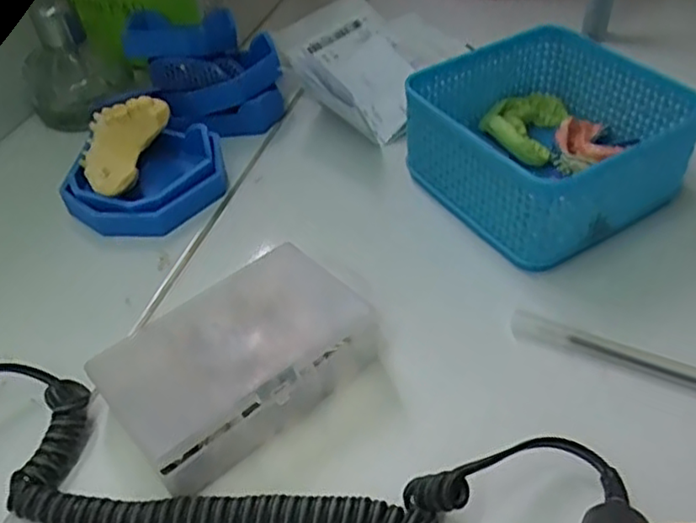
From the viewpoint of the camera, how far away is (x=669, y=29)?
0.593 meters

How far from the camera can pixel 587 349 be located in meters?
0.320

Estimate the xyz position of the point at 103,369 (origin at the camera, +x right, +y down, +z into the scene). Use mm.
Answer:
(-109, 48, 301)

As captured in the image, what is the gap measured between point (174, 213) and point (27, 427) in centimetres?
14.1

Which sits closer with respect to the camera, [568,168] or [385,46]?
[568,168]

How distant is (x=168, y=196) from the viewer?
1.301 feet

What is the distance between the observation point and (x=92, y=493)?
0.285 meters

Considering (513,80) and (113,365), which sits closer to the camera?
(113,365)

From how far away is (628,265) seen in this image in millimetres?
393

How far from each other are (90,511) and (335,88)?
28.7 cm

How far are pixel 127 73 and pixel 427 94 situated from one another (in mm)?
241

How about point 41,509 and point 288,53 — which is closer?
point 41,509

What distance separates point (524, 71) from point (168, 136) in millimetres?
240

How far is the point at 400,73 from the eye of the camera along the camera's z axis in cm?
45.7

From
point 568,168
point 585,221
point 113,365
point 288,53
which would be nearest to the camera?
point 113,365

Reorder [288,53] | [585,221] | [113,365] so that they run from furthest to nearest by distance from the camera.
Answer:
[288,53]
[585,221]
[113,365]

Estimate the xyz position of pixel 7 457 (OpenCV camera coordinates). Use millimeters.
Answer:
(-156, 90, 311)

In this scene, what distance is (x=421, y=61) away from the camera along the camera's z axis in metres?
0.490

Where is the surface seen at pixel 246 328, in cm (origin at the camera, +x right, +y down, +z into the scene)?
(-4.7, 3.1, 30.7)

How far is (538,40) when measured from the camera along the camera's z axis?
43.4 cm

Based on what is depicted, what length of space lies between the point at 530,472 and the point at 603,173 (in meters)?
0.149

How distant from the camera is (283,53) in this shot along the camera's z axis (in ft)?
1.646

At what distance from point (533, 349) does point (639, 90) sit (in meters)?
0.181
